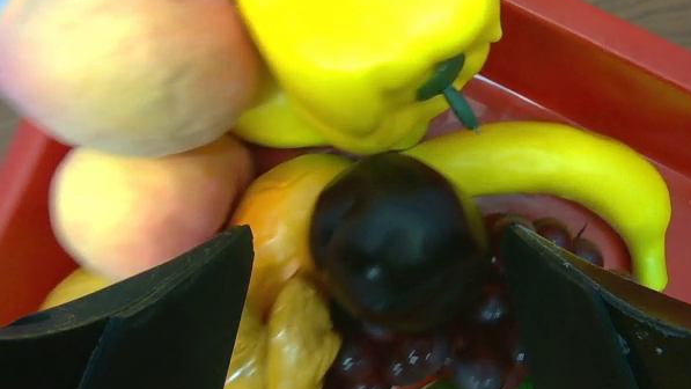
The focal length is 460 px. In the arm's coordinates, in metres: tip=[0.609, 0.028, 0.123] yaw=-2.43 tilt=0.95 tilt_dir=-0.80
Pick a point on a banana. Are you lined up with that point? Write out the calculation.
Banana: at (567, 167)
Where the gripper would land if lowered vertically: (375, 234)
Error right in the picture ≈ 0.080 m
Error up in the picture ≈ 0.026 m
Picture right, in the arm's axes = (cos(yaw), sin(yaw)) = (cos(-2.43), sin(-2.43)) = (-0.757, -0.653)
Picture up, in the arm's axes = (-sin(yaw), cos(yaw)) = (0.653, -0.757)
Move = error right × picture right + error up × picture up = 0.080 × (-0.757, -0.653) + 0.026 × (0.653, -0.757) = (-0.044, -0.072) m
Target = tip + move = (0.609, 0.028) + (-0.044, -0.072) = (0.565, -0.044) m
Length of the move = √((-0.044)² + (-0.072)²) = 0.084 m
Lined up (within 0.02 m)? 0.084 ≥ 0.02, so no
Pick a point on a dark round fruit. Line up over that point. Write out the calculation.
Dark round fruit: at (399, 242)
Where the gripper would land if lowered vertically: (375, 234)
Error right in the picture ≈ 0.009 m
Error up in the picture ≈ -0.002 m
Picture right, in the arm's axes = (cos(yaw), sin(yaw)) = (cos(-2.43), sin(-2.43)) = (-0.757, -0.653)
Picture up, in the arm's axes = (-sin(yaw), cos(yaw)) = (0.653, -0.757)
Move = error right × picture right + error up × picture up = 0.009 × (-0.757, -0.653) + (-0.002) × (0.653, -0.757) = (-0.008, -0.004) m
Target = tip + move = (0.609, 0.028) + (-0.008, -0.004) = (0.601, 0.024) m
Length of the move = √((-0.008)² + (-0.004)²) = 0.009 m
Lined up already (within 0.02 m)? 0.009 < 0.02, so yes
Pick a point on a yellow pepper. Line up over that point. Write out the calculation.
Yellow pepper: at (359, 10)
Where the gripper would land if lowered vertically: (375, 234)
Error right in the picture ≈ -0.002 m
Error up in the picture ≈ 0.061 m
Picture right, in the arm's axes = (cos(yaw), sin(yaw)) = (cos(-2.43), sin(-2.43)) = (-0.757, -0.653)
Picture up, in the arm's axes = (-sin(yaw), cos(yaw)) = (0.653, -0.757)
Move = error right × picture right + error up × picture up = -0.002 × (-0.757, -0.653) + 0.061 × (0.653, -0.757) = (0.041, -0.045) m
Target = tip + move = (0.609, 0.028) + (0.041, -0.045) = (0.650, -0.017) m
Length of the move = √(0.041² + (-0.045)²) = 0.061 m
Lined up already (within 0.02 m)? 0.061 ≥ 0.02, so no
